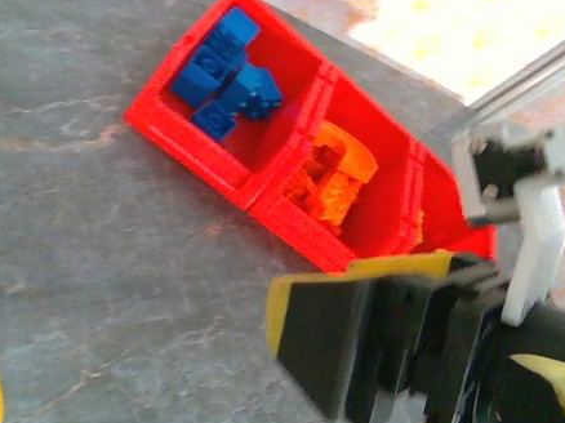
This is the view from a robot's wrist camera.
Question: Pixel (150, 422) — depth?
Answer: 12.2 inches

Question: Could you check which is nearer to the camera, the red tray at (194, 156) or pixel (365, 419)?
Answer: Pixel (365, 419)

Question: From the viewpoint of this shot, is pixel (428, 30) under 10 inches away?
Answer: No

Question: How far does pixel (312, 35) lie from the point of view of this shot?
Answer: 26.4 inches

